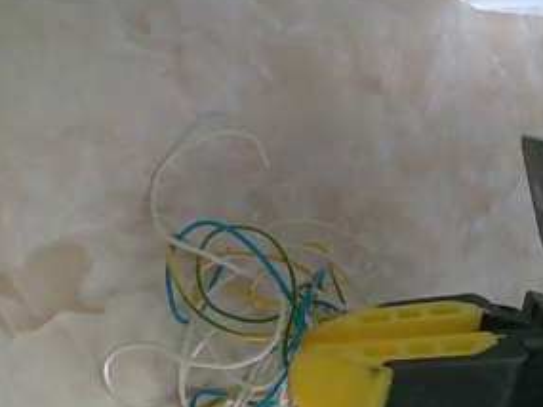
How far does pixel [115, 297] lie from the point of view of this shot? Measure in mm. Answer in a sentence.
Relative to the camera, pixel [115, 297] sits at a depth of 270 millimetres.
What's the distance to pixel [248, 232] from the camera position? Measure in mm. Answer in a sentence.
From the lens, pixel [248, 232] is about 320 millimetres away.
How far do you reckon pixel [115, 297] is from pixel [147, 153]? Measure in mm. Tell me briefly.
Straight-line distance, pixel [115, 297] to pixel [147, 153]: 56 millimetres.
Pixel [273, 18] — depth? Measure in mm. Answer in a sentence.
The distance between the lens and pixel [273, 18] is 349 millimetres.
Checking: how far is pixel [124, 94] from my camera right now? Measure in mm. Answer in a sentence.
In camera coordinates, pixel [124, 94] has a depth of 283 millimetres.
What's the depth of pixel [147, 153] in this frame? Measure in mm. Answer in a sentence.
The distance from the camera to pixel [147, 153] is 287 millimetres.
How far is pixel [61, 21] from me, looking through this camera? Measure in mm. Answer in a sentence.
Relative to the camera, pixel [61, 21] sits at a depth of 266 millimetres.
